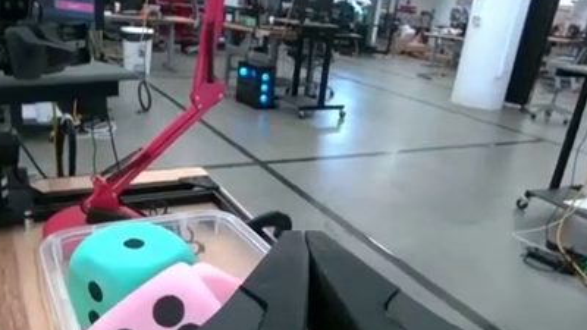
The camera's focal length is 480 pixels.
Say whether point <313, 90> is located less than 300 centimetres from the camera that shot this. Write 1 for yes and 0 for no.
0
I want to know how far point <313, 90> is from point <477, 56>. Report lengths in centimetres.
It's about 199 centimetres.
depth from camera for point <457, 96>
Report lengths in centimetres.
601 centimetres.
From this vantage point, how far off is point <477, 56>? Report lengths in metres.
Around 5.69 metres.
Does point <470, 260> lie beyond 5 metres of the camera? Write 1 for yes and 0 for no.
0
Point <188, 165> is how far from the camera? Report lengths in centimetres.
It's roughly 336 centimetres from the lens.
